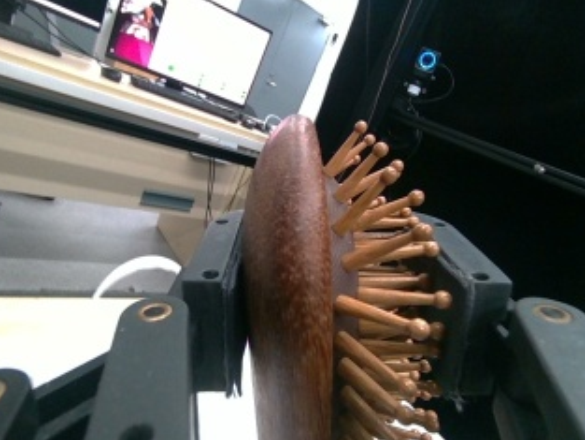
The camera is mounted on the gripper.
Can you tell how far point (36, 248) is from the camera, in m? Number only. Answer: 1.572
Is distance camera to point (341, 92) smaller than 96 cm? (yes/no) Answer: No.
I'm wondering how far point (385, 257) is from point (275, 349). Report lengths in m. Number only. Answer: 0.035
